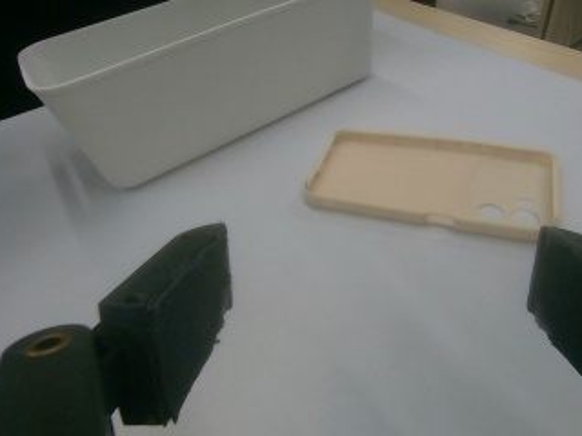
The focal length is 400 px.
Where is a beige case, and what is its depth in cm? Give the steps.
Location: (473, 186)
Endpoints: (317, 166), (557, 199)
Size in pixels = sqrt((557 - 317)^2 + (199 - 166)^2) = 242 px
Real size: about 16.9 cm
Distance from the camera = focal length * real size / size in pixels = 400 * 16.9 / 242 = 27.9 cm
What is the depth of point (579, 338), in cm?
8.1
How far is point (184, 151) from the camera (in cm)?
31.9
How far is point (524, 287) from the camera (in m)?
0.221
